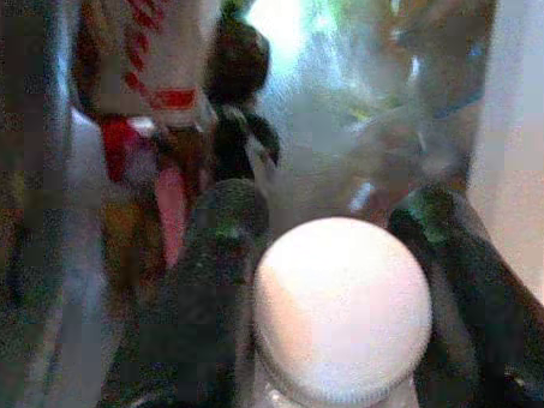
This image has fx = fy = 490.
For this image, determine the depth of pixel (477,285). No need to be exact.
~7 cm
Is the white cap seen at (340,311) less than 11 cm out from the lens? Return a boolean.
True
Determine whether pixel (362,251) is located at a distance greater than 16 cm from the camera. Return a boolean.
False
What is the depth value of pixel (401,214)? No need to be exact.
~9 cm
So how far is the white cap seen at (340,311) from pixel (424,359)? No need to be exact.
~2 cm
